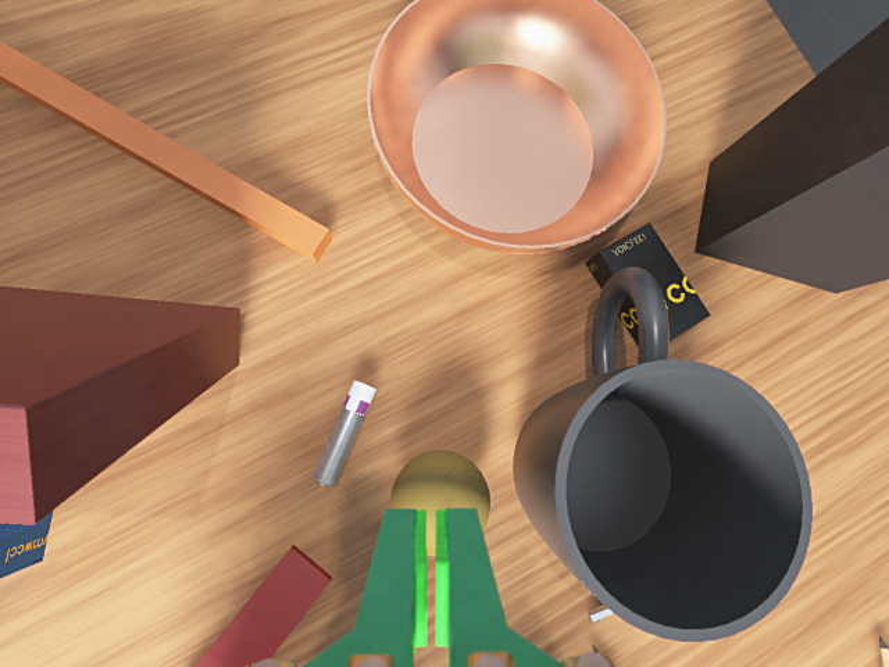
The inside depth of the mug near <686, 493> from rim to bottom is 2.6in.
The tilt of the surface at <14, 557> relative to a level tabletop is 90°.
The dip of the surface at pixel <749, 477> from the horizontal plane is 88°.
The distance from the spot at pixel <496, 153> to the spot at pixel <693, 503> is 7.1in.
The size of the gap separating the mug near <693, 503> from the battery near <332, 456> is 2.6in.
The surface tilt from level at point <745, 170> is 90°.
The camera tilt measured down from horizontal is 79°.
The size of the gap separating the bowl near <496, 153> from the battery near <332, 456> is 2.8in.
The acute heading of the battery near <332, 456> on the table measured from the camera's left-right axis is 68°.
